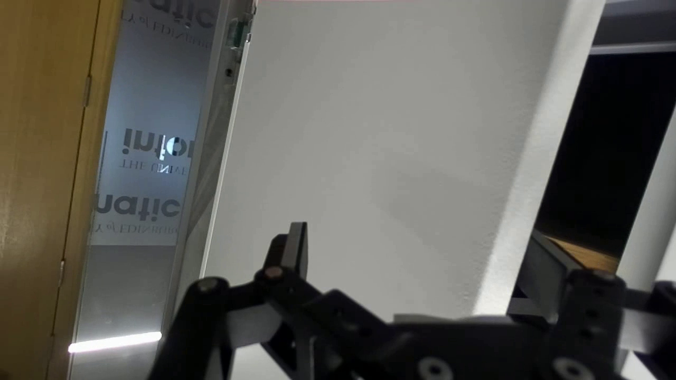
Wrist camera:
Between the surface at <116, 335> and the surface at <48, 129>, the greater distance from the camera belongs to the surface at <116, 335>.
The distance separating the surface at <643, 209> and the surface at <213, 70> is roughly 1.60 meters.
In this image, the depth of the surface at <94, 328> is roughly 1.58 meters.
For the surface at <643, 209> versus the surface at <114, 159>, the deeper object is the surface at <114, 159>.
Going straight from the surface at <48, 129> to the surface at <135, 349> covers 1.09 meters.
